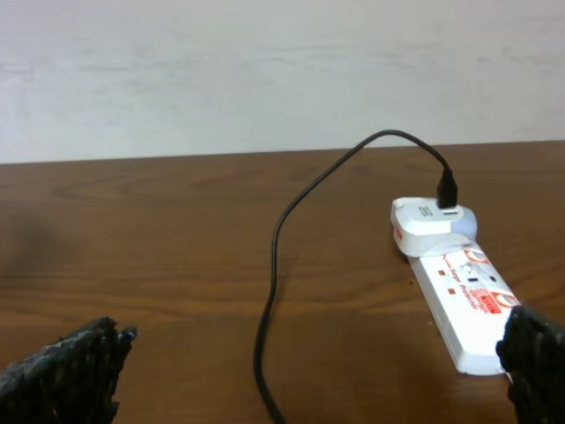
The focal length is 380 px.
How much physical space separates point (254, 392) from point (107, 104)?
19.46 inches

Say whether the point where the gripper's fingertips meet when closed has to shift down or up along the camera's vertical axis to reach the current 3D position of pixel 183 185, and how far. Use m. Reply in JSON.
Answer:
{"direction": "up", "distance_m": 0.072}

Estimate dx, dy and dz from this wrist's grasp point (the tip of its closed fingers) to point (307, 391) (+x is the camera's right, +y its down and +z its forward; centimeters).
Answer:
(1.3, 9.0, 16.8)

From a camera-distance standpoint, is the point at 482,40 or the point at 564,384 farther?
the point at 482,40

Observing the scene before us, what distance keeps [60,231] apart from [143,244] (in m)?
0.115

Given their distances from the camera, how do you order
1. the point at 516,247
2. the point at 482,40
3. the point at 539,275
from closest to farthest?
1. the point at 539,275
2. the point at 516,247
3. the point at 482,40

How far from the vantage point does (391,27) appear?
0.524 m

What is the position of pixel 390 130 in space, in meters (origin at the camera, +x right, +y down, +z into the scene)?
(0.157, -0.119, 0.546)

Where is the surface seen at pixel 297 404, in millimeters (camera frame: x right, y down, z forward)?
(10, 130, 256)

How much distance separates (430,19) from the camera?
0.518m

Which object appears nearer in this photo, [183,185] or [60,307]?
[60,307]

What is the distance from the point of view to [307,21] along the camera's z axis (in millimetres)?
523

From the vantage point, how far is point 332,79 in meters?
0.563

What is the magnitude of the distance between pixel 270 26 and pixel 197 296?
1.253 feet

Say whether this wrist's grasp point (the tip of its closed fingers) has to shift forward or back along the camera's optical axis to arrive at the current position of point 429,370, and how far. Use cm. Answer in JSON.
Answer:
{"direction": "forward", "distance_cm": 17.4}

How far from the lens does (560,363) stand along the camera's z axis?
71mm

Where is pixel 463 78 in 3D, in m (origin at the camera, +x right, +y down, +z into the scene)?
(0.272, -0.201, 0.557)

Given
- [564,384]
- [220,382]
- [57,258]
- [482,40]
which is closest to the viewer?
[564,384]

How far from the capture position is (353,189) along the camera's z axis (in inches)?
19.80

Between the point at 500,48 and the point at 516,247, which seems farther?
the point at 500,48

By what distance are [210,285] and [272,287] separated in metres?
0.060

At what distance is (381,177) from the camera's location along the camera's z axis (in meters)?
0.527

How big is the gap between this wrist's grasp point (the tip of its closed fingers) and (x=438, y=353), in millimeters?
228

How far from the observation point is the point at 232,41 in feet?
1.765

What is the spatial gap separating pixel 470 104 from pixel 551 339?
1.931 ft

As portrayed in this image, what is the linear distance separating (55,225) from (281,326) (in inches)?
12.81

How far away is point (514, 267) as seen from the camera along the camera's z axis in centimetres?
35.3
